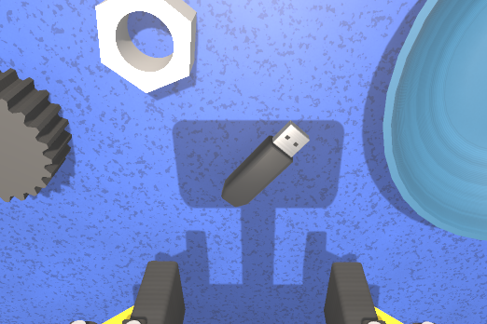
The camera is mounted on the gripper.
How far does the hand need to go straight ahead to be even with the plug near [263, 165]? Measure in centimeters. 6.3 centimeters
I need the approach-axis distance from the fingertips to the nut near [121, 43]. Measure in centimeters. 6.0 centimeters
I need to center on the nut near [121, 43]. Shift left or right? Left
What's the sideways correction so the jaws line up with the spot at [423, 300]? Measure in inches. 4.4 inches to the right
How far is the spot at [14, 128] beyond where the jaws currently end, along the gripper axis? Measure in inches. 1.9 inches
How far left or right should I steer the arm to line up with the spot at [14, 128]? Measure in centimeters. 9.4 centimeters to the left
